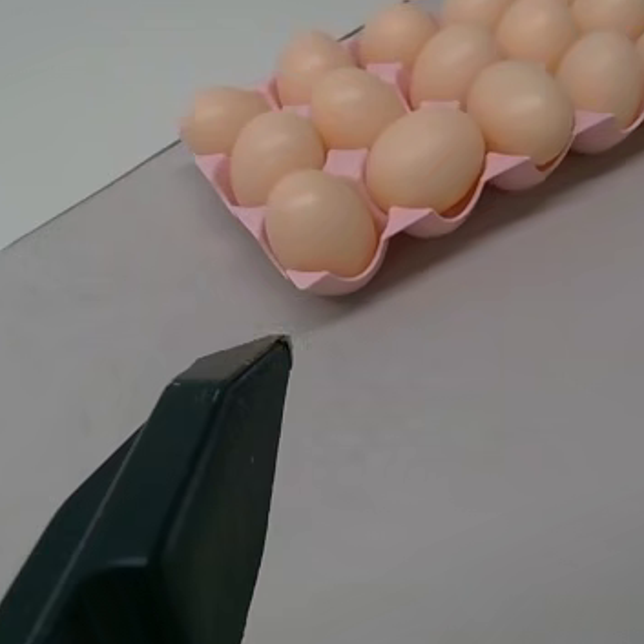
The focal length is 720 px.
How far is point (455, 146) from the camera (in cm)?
26.3
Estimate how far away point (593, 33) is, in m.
0.302
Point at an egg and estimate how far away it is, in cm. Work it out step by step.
Pixel: (425, 161)
Endpoints: (369, 155), (482, 163)
Size in pixels = sqrt((482 - 369)^2 + (163 - 155)^2) = 113 px
Physical size ≈ 4.3 cm
Depth = focal length * physical size / size in pixels = 720 * 4.3 / 113 = 27.4 cm
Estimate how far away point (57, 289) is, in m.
0.291
